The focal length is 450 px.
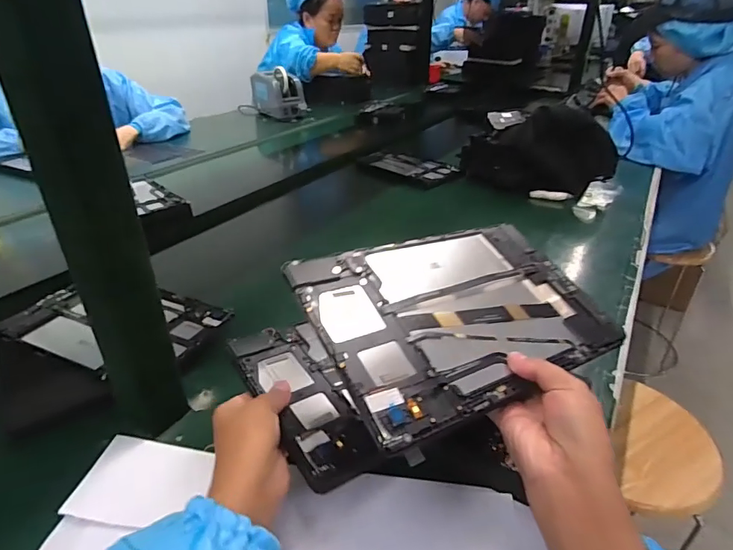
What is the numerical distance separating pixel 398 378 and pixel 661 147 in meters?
1.15

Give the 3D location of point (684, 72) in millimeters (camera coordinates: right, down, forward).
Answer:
(855, -543, 1220)

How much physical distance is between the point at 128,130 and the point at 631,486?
4.465 feet

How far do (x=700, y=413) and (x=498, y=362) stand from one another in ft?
5.25

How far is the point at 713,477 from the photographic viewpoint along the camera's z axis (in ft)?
2.43

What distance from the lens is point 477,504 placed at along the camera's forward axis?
359 millimetres

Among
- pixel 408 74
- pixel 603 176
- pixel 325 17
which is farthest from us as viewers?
pixel 408 74

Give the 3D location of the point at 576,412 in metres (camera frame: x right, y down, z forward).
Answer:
(0.121, 0.079, 0.261)

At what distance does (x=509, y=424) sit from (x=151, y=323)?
0.932ft

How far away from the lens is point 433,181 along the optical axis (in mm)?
983

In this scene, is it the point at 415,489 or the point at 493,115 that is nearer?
the point at 415,489

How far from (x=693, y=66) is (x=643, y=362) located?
3.186ft

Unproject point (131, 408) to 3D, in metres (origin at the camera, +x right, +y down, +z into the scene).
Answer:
(-0.206, 0.117, 0.398)

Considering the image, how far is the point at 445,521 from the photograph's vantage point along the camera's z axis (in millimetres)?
352

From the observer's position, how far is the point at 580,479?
24.5 cm

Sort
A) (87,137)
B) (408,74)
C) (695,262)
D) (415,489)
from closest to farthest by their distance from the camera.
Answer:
(87,137) < (415,489) < (695,262) < (408,74)

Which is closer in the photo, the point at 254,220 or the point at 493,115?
the point at 254,220

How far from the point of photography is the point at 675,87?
1263 mm

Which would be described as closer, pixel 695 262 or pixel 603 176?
pixel 603 176

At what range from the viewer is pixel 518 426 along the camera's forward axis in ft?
0.92

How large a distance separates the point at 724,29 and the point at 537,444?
1329 millimetres

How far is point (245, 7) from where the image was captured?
2.42 metres

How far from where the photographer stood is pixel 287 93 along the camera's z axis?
1504 mm
